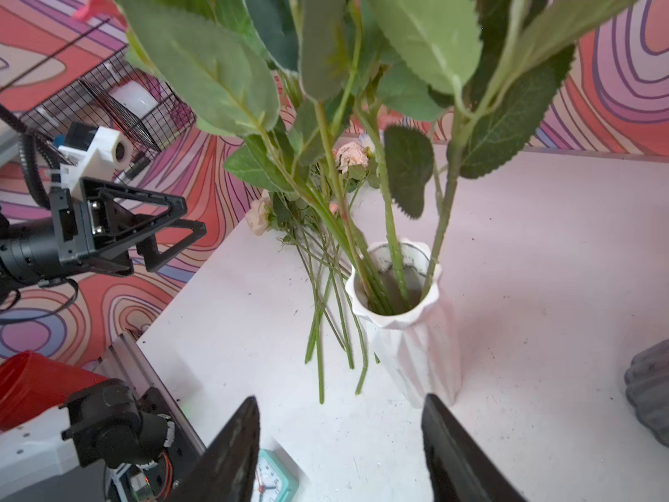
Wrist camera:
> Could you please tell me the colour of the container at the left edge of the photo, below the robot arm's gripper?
The container is red.
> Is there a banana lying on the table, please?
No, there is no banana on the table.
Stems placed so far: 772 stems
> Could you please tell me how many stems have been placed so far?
772 stems
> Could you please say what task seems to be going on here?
Arranging flowers in a vase.
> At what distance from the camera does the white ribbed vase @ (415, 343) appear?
approx. 209 mm
